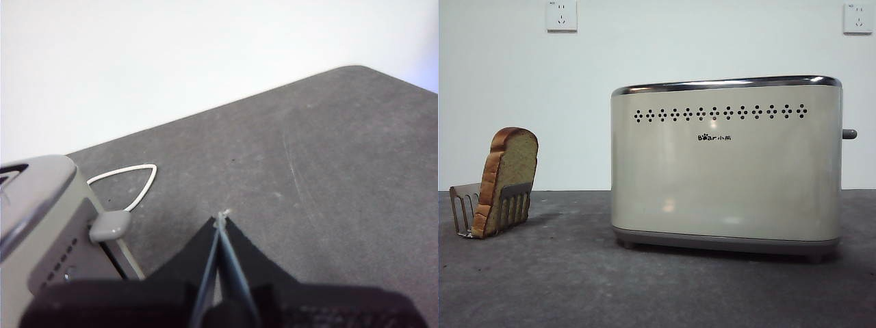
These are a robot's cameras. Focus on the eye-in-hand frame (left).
To touch the toaster at x=37, y=226, the robot must shift its gripper 5 inches left, 1 inch down and 2 inches forward.
To point right at the button at x=110, y=226, I need to shift 3 inches left and 2 inches down.
The estimated depth of the button at x=110, y=226 from the camera is 9 inches.
